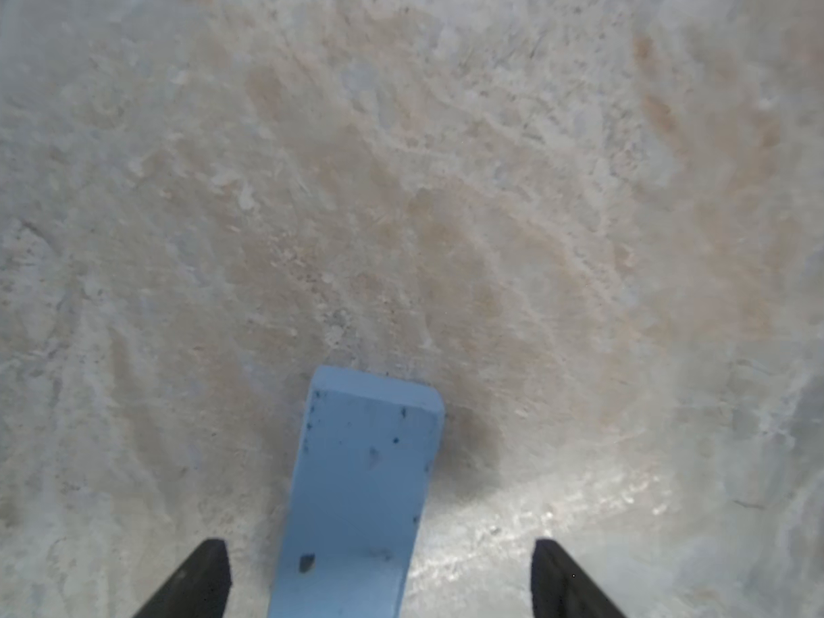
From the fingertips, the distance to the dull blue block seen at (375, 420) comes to 2.8 cm.
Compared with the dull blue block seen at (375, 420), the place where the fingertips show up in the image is lower.
